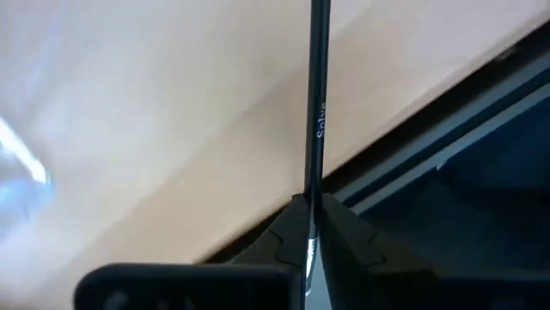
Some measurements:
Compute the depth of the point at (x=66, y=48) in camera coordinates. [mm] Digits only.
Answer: 101
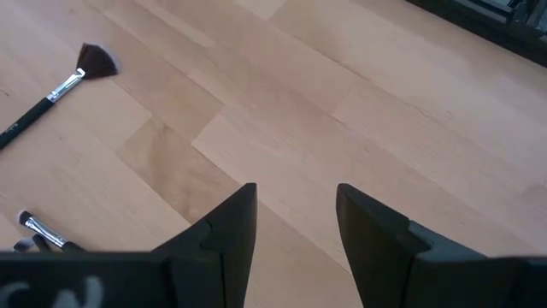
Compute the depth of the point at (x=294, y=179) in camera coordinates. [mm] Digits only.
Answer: 224
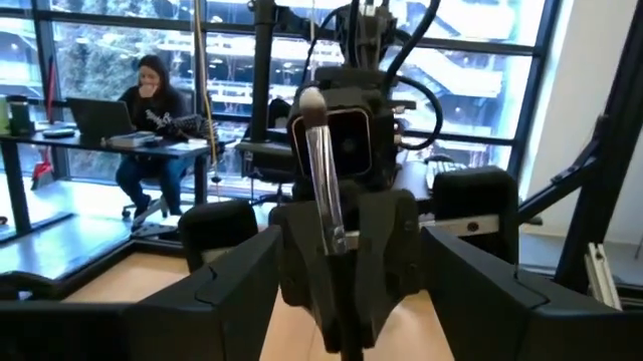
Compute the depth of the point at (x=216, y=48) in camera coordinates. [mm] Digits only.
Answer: 3033
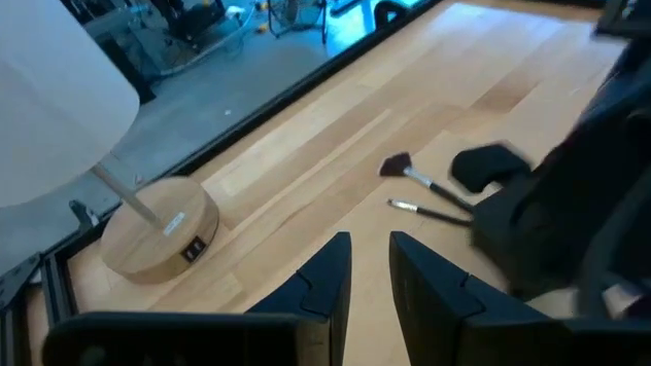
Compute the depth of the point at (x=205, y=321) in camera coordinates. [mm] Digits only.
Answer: 35
